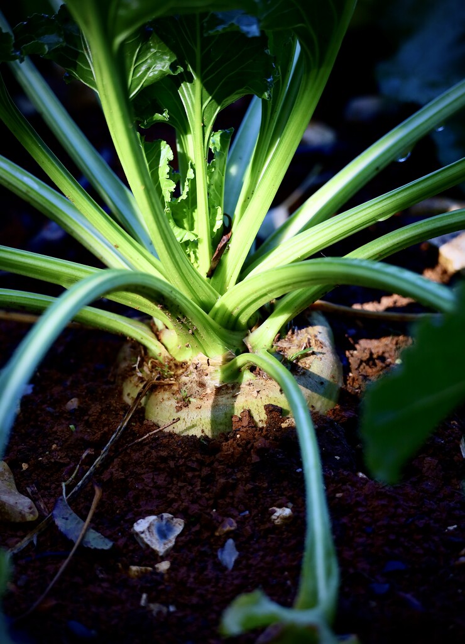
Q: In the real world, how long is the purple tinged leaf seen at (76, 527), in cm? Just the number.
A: 3.3
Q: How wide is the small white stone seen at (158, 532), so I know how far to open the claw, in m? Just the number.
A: 0.023
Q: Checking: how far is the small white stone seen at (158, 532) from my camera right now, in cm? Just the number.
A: 40.7
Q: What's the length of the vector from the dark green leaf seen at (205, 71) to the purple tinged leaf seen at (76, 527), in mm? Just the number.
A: 243
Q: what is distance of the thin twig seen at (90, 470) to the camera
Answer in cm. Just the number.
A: 44.1
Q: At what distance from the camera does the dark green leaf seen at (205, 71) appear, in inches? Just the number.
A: 17.5
